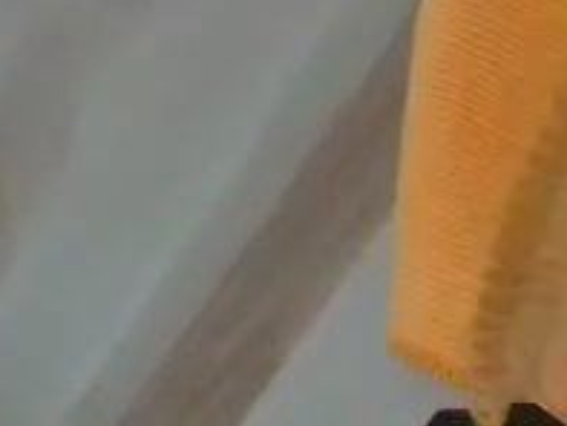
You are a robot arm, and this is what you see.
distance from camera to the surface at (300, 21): 9.7in
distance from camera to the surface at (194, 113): 10.1in
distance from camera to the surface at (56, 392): 10.2in
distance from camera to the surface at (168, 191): 10.0in
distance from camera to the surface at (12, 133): 11.3in
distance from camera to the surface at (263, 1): 9.9in
